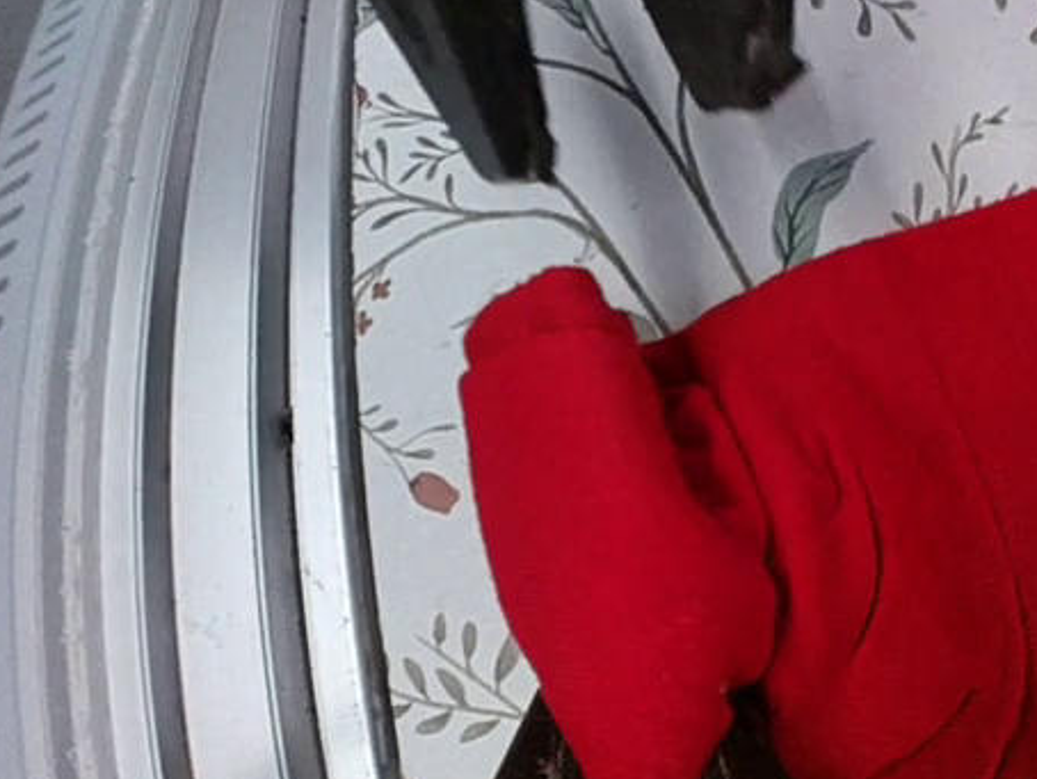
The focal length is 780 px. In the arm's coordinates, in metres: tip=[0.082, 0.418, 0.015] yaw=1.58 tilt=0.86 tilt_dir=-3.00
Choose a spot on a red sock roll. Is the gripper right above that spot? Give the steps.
Red sock roll: at (997, 490)
Spot straight below the gripper: (650, 708)
Error right in the picture ≈ 0.049 m
Error up in the picture ≈ 0.026 m
Picture right, in the arm's axes = (cos(yaw), sin(yaw)) = (cos(1.58), sin(1.58)) = (-0.009, 1.000)
Picture up, in the arm's axes = (-sin(yaw), cos(yaw)) = (-1.000, -0.009)
Move = error right × picture right + error up × picture up = 0.049 × (-0.009, 1.000) + 0.026 × (-1.000, -0.009) = (-0.026, 0.049) m
New position = tip + move = (0.082, 0.418) + (-0.026, 0.049) = (0.056, 0.467) m
Distance to move = √((-0.026)² + 0.049²) = 0.055 m
Lined up (within 0.02 m)? 0.055 ≥ 0.02, so no
